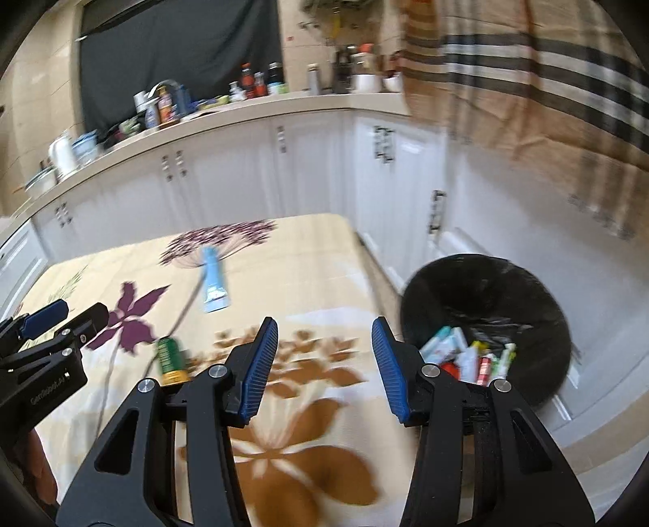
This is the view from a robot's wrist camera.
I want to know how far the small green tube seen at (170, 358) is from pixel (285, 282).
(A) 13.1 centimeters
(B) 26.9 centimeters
(A) 13.1 centimeters
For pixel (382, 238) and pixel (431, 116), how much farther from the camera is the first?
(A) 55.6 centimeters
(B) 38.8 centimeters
(A) 55.6 centimeters
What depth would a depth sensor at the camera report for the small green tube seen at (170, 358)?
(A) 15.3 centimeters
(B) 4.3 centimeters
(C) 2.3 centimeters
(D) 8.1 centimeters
(A) 15.3 centimeters
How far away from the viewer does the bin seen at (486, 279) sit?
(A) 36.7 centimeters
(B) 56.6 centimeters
(A) 36.7 centimeters
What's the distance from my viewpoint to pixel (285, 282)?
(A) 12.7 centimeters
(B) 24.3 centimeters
(B) 24.3 centimeters
